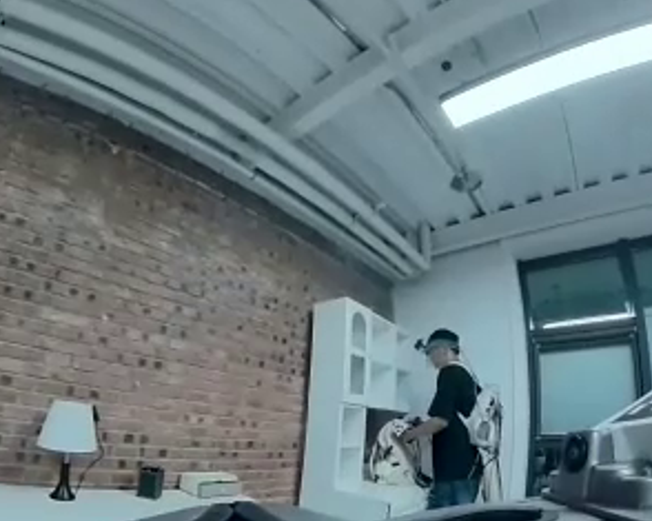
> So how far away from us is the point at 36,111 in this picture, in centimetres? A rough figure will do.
120 centimetres
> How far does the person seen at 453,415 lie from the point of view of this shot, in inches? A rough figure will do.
62 inches
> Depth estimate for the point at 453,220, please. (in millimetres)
3321 millimetres
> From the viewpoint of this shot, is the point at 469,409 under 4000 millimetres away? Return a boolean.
true
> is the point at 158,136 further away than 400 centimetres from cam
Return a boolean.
false
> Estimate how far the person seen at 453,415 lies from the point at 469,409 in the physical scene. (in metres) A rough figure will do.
0.09 metres
